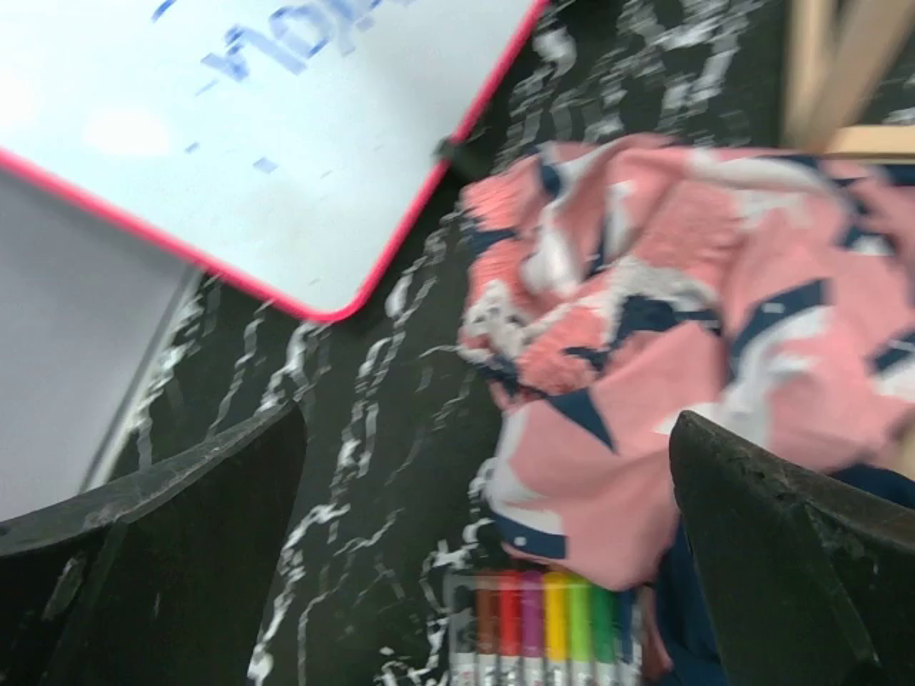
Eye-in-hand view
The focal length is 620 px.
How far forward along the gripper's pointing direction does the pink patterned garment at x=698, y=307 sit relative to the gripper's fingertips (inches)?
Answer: about 4.9 inches
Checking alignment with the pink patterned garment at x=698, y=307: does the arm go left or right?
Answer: right
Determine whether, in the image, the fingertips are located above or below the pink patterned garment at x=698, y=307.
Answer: below
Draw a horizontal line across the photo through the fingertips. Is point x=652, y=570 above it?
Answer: no
